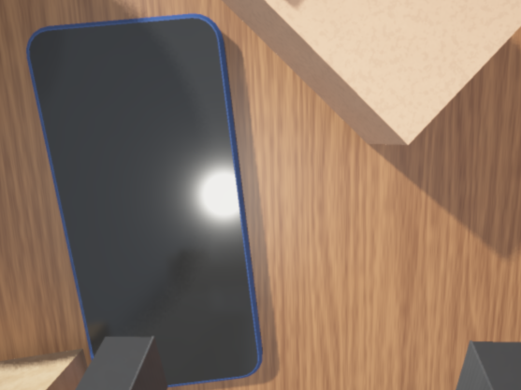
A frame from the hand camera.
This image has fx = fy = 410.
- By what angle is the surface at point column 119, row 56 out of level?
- Roughly 0 degrees.
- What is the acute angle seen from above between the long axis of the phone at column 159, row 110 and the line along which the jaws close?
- Roughly 85 degrees.
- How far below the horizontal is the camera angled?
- Roughly 82 degrees.
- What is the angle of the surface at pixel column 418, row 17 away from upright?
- Roughly 90 degrees.
